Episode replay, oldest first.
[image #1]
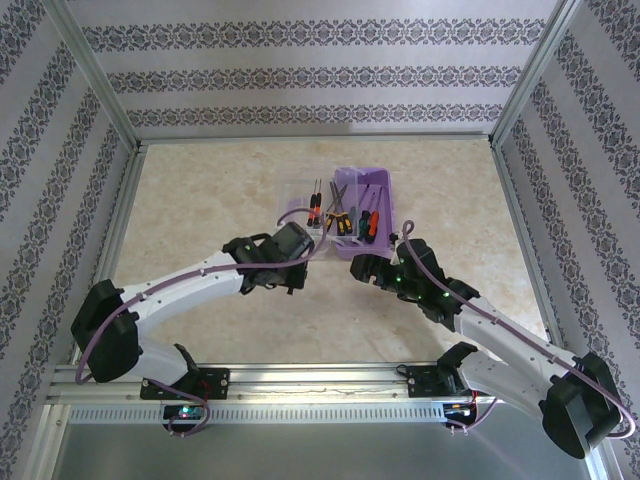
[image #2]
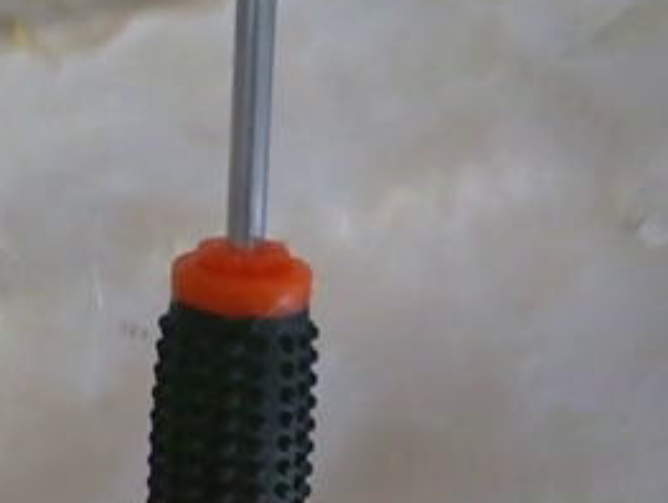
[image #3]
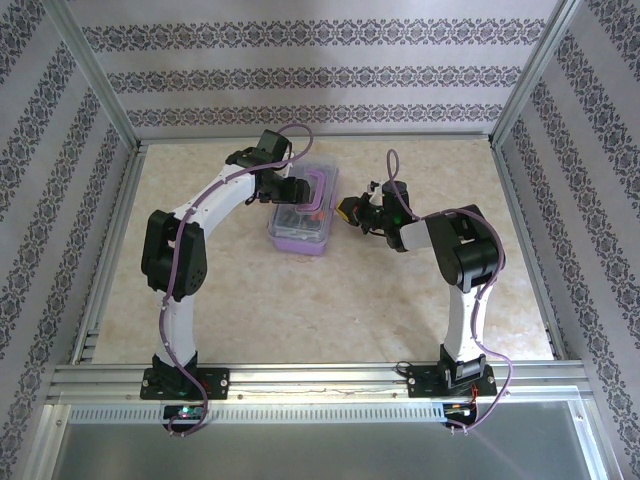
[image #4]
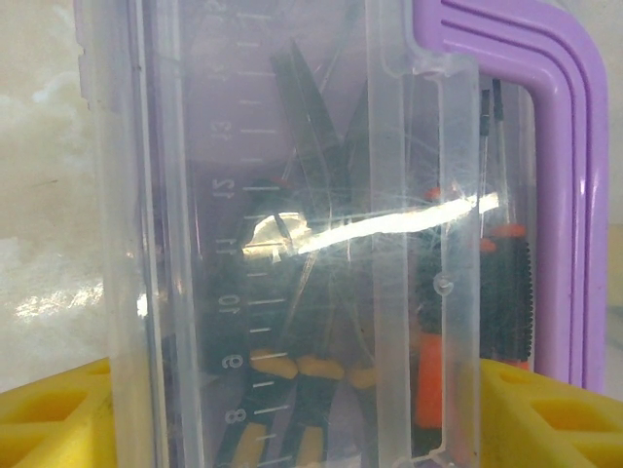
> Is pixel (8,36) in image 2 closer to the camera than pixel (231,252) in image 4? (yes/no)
no
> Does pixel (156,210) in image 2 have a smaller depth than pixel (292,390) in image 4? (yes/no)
no
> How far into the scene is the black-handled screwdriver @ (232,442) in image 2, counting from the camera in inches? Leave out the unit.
3.1
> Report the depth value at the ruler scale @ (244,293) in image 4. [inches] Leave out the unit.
3.0
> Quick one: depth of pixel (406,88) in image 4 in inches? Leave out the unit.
3.1
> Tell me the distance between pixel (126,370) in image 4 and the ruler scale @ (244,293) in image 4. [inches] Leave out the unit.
1.0
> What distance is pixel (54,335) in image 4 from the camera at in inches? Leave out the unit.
6.5
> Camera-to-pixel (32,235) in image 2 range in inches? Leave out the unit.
7.5
